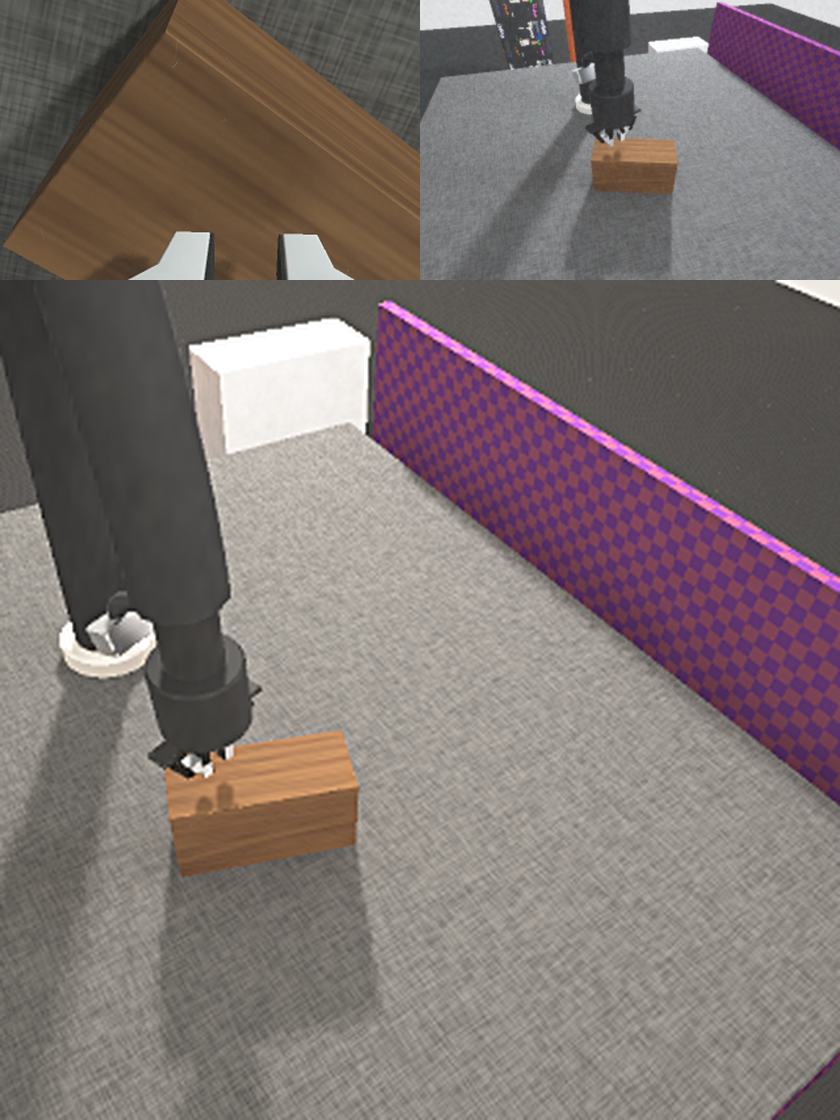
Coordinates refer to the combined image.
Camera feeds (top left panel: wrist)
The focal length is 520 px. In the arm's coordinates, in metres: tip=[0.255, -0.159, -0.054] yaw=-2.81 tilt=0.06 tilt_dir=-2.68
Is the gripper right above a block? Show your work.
Block: pixel (267, 175)
Spot straight below the gripper: (243, 221)
Error right in the image: about 0.005 m
Error up in the image: about 0.012 m
Image right, in the arm's axes = (cos(yaw), sin(yaw)) = (cos(-2.81), sin(-2.81)) = (-0.946, -0.326)
Image up, in the arm's axes = (-sin(yaw), cos(yaw)) = (0.326, -0.946)
Move = error right * image right + error up * image up = 0.005 * (-0.946, -0.326) + 0.012 * (0.326, -0.946) = (-0.001, -0.013) m
New position = tip + move = (0.255, -0.159) + (-0.001, -0.013) = (0.254, -0.172) m
Length of the move = sqrt((-0.001)^2 + (-0.013)^2) = 0.013 m
Lined up (within 0.02 m)? 0.013 < 0.02, so yes
